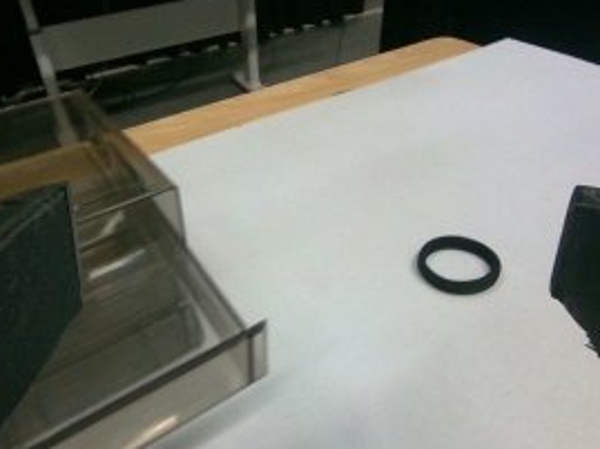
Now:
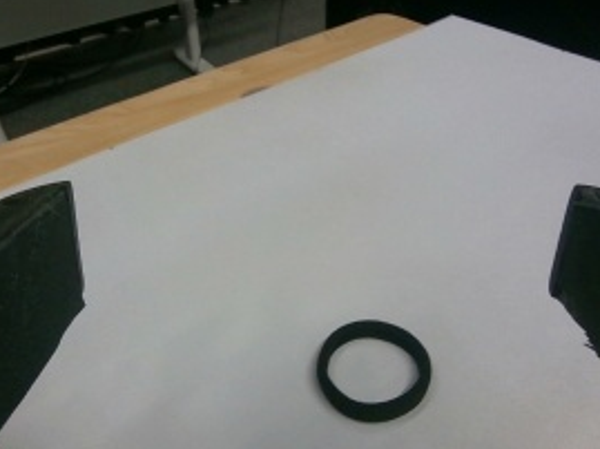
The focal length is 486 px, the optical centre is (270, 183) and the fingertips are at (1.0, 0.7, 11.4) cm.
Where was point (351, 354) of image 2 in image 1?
[440, 255]
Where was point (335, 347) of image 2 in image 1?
[429, 250]
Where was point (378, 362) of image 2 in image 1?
[460, 260]
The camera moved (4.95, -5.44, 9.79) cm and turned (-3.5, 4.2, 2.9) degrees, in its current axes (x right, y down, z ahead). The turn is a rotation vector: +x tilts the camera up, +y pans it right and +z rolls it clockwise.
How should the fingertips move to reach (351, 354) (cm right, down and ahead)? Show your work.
In image 1: (440, 255)
Lens distortion: small
With the camera's turn undone = (440, 255) rotated by (3.5, -4.2, -2.9) degrees = (403, 216)
Parallax in y = 216 - 354 = -138 px
Pixels from centre = 216 - 183 = 33 px
Depth = (focal length · move down - pixels from centre · move ahead) / parallax = (486 · (-5.44) - 33 · 9.79) / (-138) = (-2643.84 - 323.07) / (-138) = -2966.91 / (-138) = 21.5 cm
Right of the camera = (x - centre x) · depth / focal length = (351 - 270) · 21.5 / 486 = 3.6 cm
Down from the camera = (y - centre y) · depth / focal length = (354 - 183) · 21.5 / 486 = 7.6 cm
From the fingertips = (right, down, depth) - fingertips = (3.6, 7.6, 21.5) - (1.0, 0.7, 11.4) = (2.6, 6.9, 10.1) cm
Between the fingers? no
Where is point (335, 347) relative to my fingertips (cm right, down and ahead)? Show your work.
In image 1: (429, 250)
Lens distortion: small
With the camera's turn undone = (429, 250) rotated by (3.5, -4.2, -2.9) degrees = (392, 212)
Parallax in y = 212 - 347 = -135 px
Pixels from centre = 212 - 183 = 29 px
Depth = (focal length · move down - pixels from centre · move ahead) / parallax = (486 · (-5.44) - 29 · 9.79) / (-135) = (-2643.84 - 283.91) / (-135) = -2927.75 / (-135) = 21.7 cm
Right of the camera = (x - centre x) · depth / focal length = (335 - 270) · 21.7 / 486 = 2.9 cm
Down from the camera = (y - centre y) · depth / focal length = (347 - 183) · 21.7 / 486 = 7.3 cm
From the fingertips = (right, down, depth) - fingertips = (2.9, 7.3, 21.7) - (1.0, 0.7, 11.4) = (1.9, 6.6, 10.3) cm
Between the fingers? no
